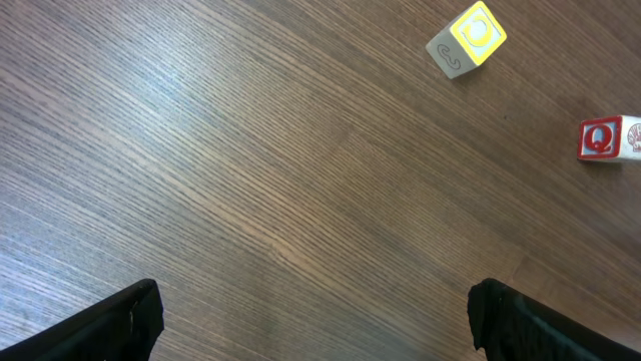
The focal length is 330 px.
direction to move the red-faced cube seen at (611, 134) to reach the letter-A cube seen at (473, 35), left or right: left
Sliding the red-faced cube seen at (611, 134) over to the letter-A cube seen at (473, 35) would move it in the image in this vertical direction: up.
